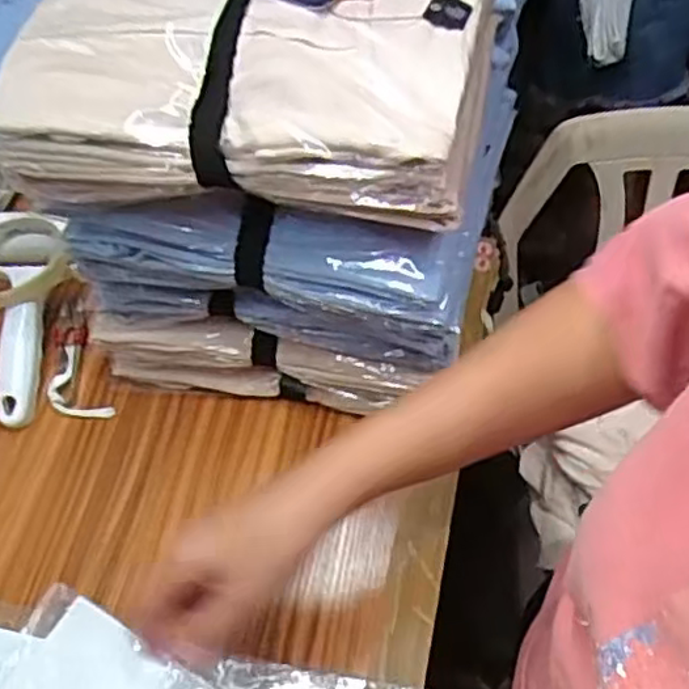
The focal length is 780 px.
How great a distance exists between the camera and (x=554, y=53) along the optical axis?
119.9 centimetres

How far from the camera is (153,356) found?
591mm

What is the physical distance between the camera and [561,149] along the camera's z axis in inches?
36.55

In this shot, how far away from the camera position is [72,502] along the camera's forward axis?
1.884 feet

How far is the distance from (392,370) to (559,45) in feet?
2.77

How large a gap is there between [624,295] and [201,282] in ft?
0.87

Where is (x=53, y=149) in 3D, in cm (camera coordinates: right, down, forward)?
(-15.5, -10.2, 44.9)

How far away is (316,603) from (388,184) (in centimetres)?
27.8

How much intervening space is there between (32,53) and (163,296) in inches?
6.27

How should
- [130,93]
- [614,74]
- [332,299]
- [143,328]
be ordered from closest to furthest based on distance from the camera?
[130,93]
[332,299]
[143,328]
[614,74]

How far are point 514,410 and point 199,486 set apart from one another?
0.872ft

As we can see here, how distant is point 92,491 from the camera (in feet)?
1.90

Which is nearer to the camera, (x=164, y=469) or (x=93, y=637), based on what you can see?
(x=93, y=637)

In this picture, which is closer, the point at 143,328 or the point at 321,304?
the point at 321,304

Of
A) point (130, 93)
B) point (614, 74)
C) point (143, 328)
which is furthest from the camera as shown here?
point (614, 74)

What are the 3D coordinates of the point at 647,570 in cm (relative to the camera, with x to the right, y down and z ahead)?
(10.3, 7.6, 25.2)

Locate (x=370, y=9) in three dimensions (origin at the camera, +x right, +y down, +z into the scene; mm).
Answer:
(15, -180, 448)

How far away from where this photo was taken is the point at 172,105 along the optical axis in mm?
438

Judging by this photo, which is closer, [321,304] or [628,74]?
[321,304]

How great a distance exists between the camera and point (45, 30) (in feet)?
1.52

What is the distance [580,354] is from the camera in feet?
1.32

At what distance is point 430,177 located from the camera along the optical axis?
1.316ft
